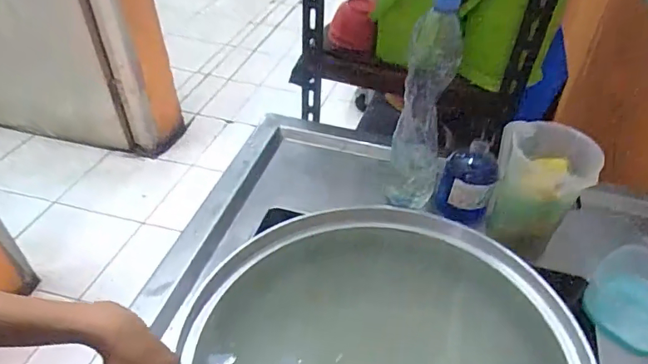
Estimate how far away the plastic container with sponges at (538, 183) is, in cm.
68.9
